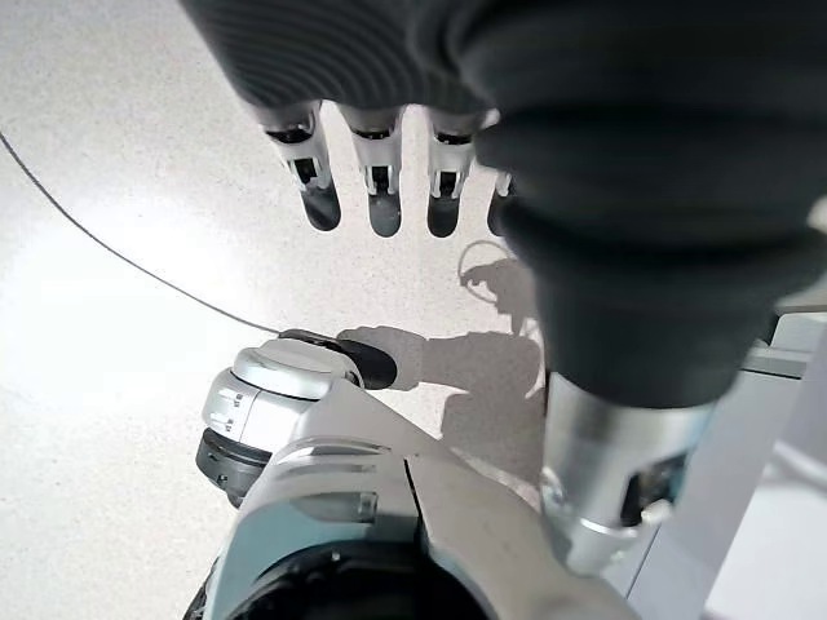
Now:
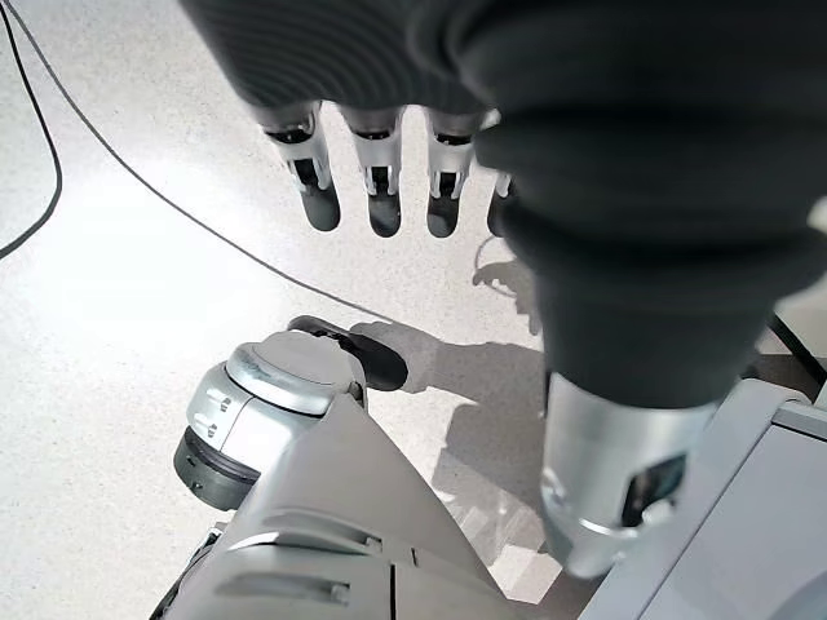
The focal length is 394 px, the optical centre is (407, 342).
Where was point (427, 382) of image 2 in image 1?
[416, 378]
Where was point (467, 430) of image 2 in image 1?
[460, 418]
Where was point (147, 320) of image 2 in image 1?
[137, 351]
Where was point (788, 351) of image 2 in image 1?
hidden
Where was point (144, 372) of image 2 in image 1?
[139, 402]
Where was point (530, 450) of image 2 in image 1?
[521, 428]
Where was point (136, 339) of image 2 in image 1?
[128, 370]
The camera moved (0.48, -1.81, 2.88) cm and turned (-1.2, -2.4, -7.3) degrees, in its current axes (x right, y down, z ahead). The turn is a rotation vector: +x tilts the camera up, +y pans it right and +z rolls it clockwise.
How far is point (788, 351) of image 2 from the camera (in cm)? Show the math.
Match in image 1: hidden, so can't triangulate
Estimated depth ≈ 76.7 cm
